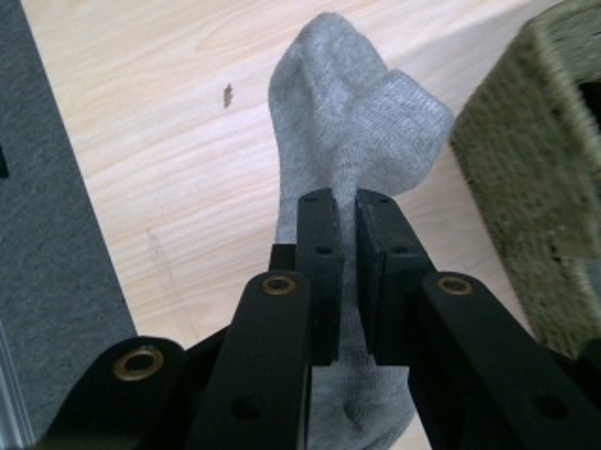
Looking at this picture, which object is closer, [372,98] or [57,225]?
[372,98]

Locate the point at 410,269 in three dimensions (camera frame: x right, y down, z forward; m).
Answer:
(0.022, 0.009, 0.081)

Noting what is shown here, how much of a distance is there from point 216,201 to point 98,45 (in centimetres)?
13.8

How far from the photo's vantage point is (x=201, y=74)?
27.4cm

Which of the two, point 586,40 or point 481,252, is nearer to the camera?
point 586,40

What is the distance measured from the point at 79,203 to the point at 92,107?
2.546 feet

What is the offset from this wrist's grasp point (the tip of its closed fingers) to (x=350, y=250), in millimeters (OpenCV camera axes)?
(0, 5, 1)

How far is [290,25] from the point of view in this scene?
271 mm

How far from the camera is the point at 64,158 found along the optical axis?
3.193ft

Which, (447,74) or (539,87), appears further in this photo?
(447,74)

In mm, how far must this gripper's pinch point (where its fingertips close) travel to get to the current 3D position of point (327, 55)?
59

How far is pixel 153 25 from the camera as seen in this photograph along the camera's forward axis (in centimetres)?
28.0

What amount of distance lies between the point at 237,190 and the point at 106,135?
0.098 m

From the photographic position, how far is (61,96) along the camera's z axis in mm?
284

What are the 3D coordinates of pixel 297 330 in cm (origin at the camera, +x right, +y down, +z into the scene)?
(0.0, 1.7, 6.4)

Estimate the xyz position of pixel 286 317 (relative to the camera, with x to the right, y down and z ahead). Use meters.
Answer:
(-0.002, 0.015, 0.067)

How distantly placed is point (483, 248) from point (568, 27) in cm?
13.5

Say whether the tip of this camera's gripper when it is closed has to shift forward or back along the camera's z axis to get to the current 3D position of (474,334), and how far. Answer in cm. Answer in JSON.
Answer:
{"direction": "back", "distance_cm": 4.9}

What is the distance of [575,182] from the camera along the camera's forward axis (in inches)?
5.82

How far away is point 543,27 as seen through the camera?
0.448 feet

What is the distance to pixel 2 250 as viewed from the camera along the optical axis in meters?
0.972

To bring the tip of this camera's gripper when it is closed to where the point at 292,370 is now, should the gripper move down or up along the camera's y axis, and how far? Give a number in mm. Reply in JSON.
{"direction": "down", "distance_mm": 18}

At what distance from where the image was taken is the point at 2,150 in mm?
988

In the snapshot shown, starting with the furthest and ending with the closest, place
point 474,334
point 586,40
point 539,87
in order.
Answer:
point 586,40 > point 539,87 > point 474,334

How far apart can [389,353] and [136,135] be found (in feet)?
0.803

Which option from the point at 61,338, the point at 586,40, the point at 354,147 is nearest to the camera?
the point at 354,147

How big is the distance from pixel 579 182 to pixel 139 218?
244mm
